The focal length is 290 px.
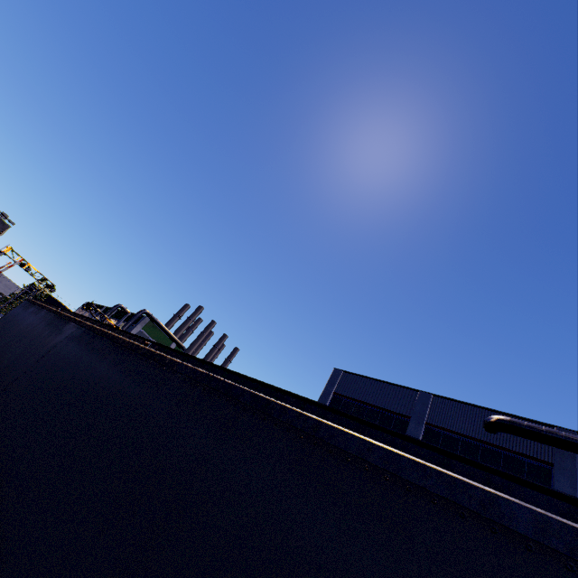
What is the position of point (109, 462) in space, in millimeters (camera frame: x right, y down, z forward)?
(-1617, 1569, 2607)

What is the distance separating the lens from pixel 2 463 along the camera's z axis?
3.37 m

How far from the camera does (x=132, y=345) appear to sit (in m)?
4.11

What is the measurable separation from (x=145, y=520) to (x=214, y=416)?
0.78 metres

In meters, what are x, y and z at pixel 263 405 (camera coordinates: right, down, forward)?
(-0.21, 0.93, 2.30)

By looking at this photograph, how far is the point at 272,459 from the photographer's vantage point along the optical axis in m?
1.95

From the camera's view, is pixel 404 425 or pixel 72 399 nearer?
pixel 72 399

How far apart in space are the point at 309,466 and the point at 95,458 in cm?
222

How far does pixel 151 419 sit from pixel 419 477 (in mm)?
2399

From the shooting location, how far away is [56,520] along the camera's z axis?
7.83ft

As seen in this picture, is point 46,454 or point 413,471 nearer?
point 413,471

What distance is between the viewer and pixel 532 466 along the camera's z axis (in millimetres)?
17188

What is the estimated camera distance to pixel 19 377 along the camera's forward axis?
5176 mm

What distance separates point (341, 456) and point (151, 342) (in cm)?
319

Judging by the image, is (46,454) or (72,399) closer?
(46,454)

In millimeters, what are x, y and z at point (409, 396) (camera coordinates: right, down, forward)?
(9745, 8650, 23359)

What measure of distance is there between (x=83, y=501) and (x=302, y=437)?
2.00 m

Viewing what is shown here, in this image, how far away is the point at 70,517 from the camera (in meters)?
2.35

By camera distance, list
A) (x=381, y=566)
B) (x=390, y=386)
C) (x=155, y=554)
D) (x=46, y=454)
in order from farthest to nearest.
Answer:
(x=390, y=386)
(x=46, y=454)
(x=155, y=554)
(x=381, y=566)

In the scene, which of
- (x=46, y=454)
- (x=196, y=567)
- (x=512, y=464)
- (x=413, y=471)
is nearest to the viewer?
(x=413, y=471)

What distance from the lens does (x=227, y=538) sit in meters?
1.71

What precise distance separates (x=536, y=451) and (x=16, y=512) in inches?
953

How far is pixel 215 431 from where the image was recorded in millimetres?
2340
